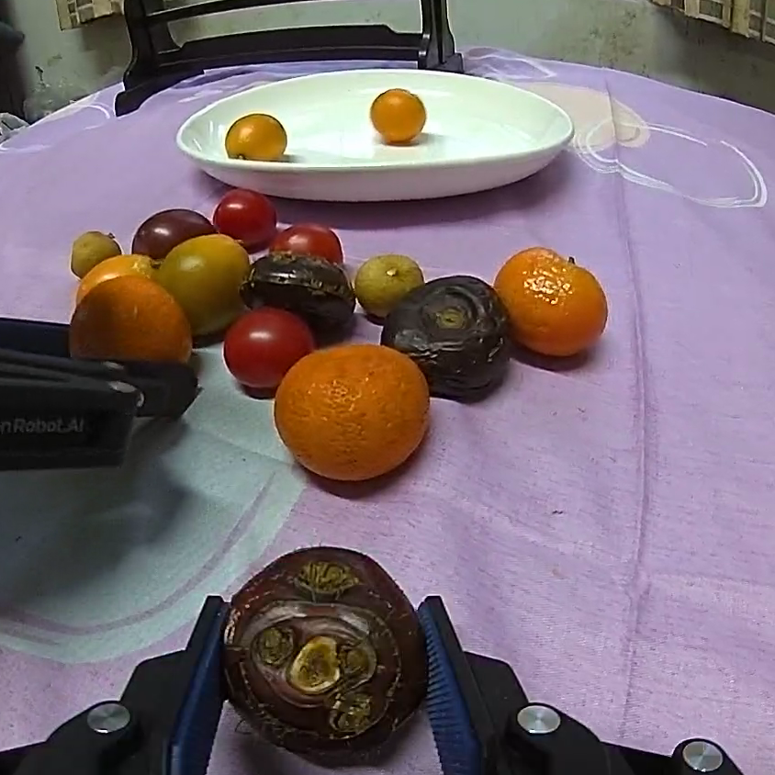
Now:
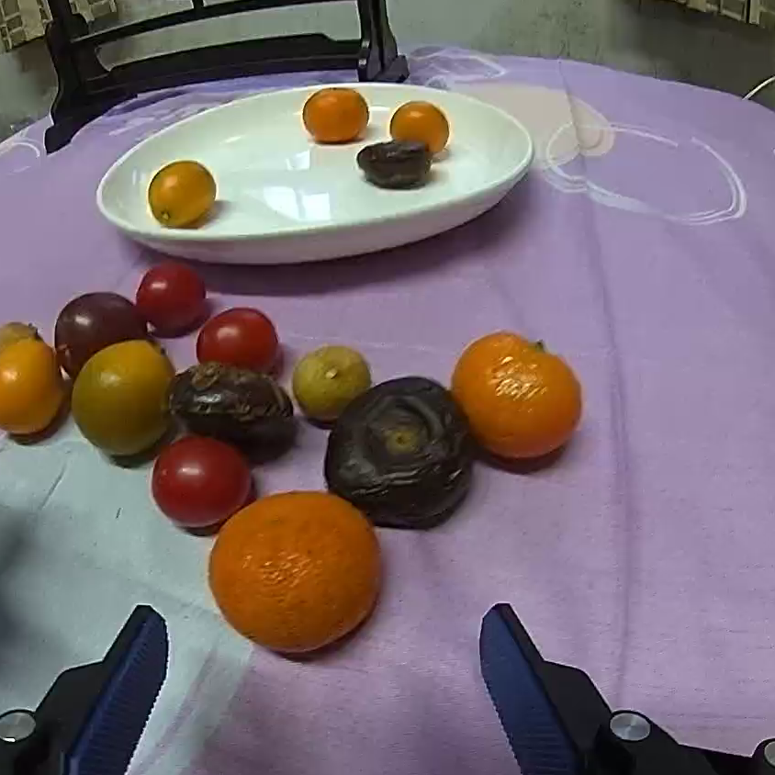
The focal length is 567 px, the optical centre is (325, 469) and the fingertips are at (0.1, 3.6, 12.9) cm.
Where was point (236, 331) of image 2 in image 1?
[306, 239]
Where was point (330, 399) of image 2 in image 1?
[388, 294]
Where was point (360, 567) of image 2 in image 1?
[415, 396]
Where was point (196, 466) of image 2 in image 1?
[267, 331]
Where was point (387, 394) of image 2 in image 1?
[439, 286]
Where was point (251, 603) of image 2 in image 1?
[315, 415]
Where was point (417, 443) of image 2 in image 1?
[463, 321]
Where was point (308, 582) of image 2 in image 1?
[369, 398]
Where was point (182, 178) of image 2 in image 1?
[257, 128]
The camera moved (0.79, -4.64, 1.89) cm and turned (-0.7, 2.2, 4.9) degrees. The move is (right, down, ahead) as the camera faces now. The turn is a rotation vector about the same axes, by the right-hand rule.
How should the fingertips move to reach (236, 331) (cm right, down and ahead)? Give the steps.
Same point in image 1: (306, 239)
Lens distortion: too large to triangulate
Depth ≈ 19.9 cm
Right of the camera ≈ -3.2 cm
Down from the camera ≈ -5.0 cm
Offset = (right, down, depth) − fingertips = (-3.2, -5.0, 19.9) − (0.1, 3.6, 12.9) = (-3.3, -8.6, 7.0) cm
Is that point where the fingertips would close? no
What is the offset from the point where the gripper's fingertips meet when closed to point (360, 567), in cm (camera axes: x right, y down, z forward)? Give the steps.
Same point in image 1: (415, 396)
Lens distortion: small
With the camera's turn undone = (415, 396) rotated by (0.7, -2.2, -4.9) degrees = (386, 383)
Parallax in y = 383 − 567 = -184 px
Pixels from centre = 383 − 469 = -86 px
Depth = (focal length × move down − pixels from centre × move ahead) / parallax = (567 × (-4.64) − (-86) × 1.89) / (-184) = (-2630.88 − (-162.54)) / (-184) = -2468.34 / (-184) = 13.4 cm
Right of the camera = (x − centre x) × depth / focal length = (360 − 325) × 13.4 / 567 = 0.8 cm
Down from the camera = (y − centre y) × depth / focal length = (567 − 469) × 13.4 / 567 = 2.3 cm
Offset = (right, down, depth) − fingertips = (0.8, 2.3, 13.4) − (0.1, 3.6, 12.9) = (0.7, -1.3, 0.5) cm
Is that point where the fingertips would close? maybe
